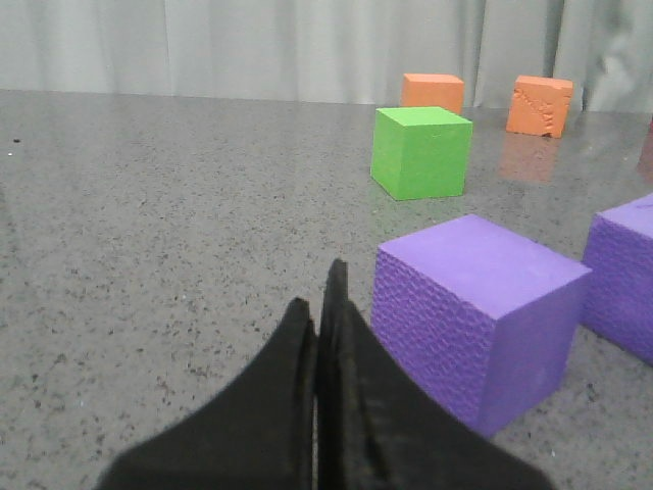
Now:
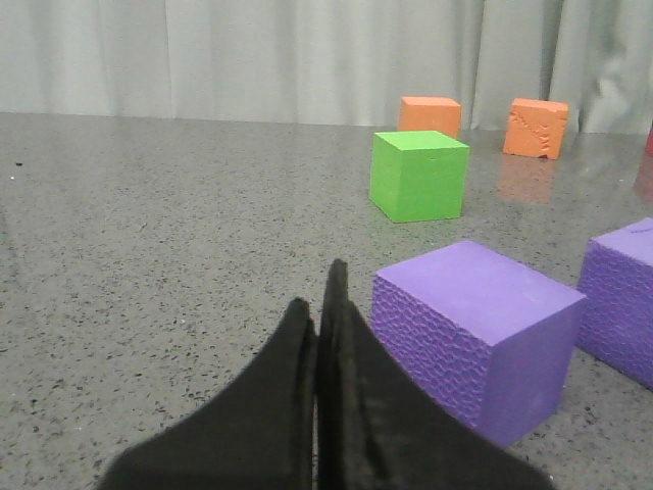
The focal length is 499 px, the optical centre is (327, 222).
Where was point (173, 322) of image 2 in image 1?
[175, 297]
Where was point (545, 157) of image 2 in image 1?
[548, 136]
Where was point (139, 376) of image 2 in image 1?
[140, 351]
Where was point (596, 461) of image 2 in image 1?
[598, 436]
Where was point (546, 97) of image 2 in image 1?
[550, 74]
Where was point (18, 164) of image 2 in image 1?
[16, 141]
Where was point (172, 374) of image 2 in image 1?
[174, 349]
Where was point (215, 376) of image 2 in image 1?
[217, 351]
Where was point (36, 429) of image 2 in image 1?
[37, 404]
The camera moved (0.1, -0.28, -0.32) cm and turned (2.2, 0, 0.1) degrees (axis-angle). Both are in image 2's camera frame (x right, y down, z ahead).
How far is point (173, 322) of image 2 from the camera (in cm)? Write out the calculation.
Same point in image 1: (175, 297)
Lens distortion: small
With the camera's turn undone = (175, 297) rotated by (-2.2, 0, -0.1) degrees = (174, 317)
Disparity in y = 317 − 322 = -5 px, too small to triangulate
Depth ≈ 27.2 cm
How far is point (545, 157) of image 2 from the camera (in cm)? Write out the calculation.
Same point in image 1: (548, 136)
Lens distortion: small
With the camera's turn undone = (548, 136) rotated by (-2.2, 0, -0.1) degrees = (547, 155)
Disparity in x = 547 − 545 = 2 px, too small to triangulate
Depth ≈ 60.7 cm
